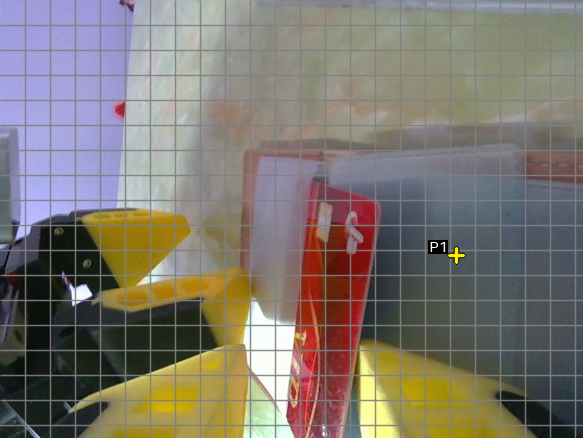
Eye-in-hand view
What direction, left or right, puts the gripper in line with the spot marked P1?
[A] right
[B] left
A
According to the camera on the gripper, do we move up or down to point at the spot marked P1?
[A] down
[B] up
B
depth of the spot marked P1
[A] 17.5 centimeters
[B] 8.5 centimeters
B
